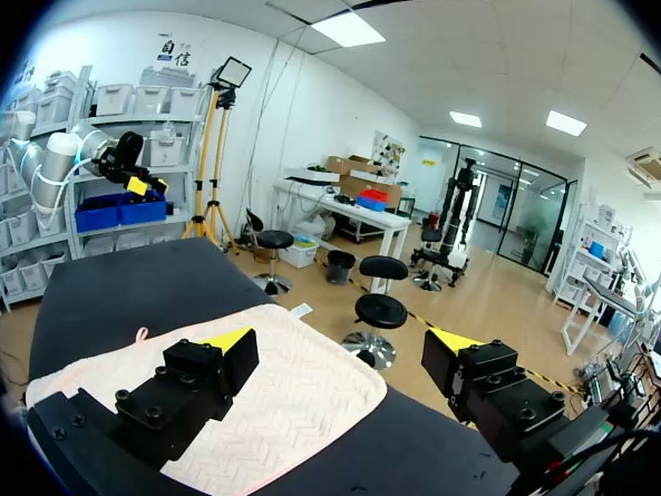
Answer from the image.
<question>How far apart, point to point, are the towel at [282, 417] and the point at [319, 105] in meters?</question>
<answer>2.97 metres.</answer>
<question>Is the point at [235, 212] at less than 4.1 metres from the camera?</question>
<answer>Yep.</answer>
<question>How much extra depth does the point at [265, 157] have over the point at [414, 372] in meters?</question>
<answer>1.04 metres.</answer>
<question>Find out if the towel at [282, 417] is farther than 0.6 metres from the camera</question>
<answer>Nope.</answer>
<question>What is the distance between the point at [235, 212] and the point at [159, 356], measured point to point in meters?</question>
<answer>2.13 metres.</answer>
